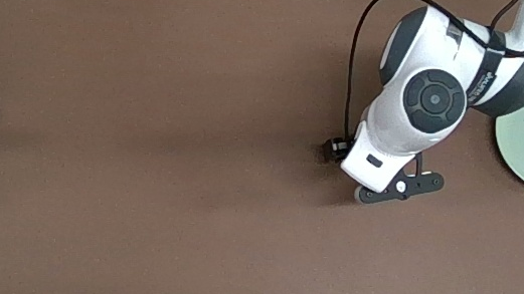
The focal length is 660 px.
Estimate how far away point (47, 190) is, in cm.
106.3
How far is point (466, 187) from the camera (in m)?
1.064
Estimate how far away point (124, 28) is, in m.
1.157
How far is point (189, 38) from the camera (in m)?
1.151
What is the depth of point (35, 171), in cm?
107.2
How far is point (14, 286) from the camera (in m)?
1.013
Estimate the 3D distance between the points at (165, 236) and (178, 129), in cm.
17.8
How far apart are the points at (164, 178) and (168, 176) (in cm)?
0.7
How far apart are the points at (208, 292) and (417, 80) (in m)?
0.496
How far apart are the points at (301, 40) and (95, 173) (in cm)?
41.8
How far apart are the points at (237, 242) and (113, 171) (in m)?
0.235
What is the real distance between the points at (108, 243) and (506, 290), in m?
0.623
